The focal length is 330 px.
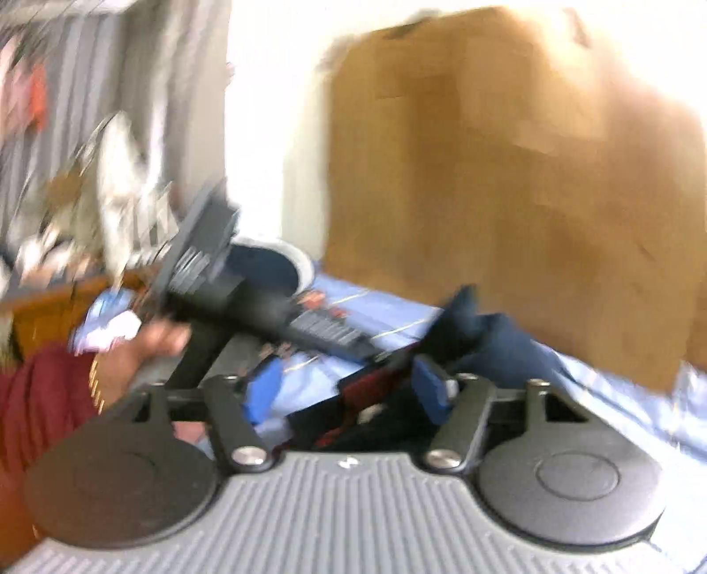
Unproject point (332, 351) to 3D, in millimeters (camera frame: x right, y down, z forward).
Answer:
(-17, 32, 195)

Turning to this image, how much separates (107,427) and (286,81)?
0.98m

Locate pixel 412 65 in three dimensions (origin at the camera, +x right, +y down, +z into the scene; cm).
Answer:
(9.9, -44.3, 50.8)

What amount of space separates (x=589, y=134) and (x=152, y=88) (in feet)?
4.53

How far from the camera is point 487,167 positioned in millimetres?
482

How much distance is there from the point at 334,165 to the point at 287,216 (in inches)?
9.70

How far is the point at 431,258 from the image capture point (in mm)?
606

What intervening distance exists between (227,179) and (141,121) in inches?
25.32

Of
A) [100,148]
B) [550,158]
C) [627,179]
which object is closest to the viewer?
[627,179]

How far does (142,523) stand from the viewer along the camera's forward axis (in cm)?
3.4

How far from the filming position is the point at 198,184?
927 mm

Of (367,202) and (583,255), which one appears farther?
(367,202)

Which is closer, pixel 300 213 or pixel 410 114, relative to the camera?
pixel 410 114

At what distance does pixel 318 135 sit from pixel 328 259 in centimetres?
31.6

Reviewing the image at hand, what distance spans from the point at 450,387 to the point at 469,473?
4.3 centimetres

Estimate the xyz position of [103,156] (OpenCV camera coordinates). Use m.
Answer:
(-0.718, -0.393, 0.647)

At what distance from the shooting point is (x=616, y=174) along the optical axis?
1.131 feet

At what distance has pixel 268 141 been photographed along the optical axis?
0.83 metres

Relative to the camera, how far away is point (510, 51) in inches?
15.23

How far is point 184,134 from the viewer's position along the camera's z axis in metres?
0.94

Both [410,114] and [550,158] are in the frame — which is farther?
[410,114]

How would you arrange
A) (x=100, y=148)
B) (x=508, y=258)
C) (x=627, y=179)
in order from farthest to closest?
(x=100, y=148)
(x=508, y=258)
(x=627, y=179)

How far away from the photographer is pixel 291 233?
0.90m
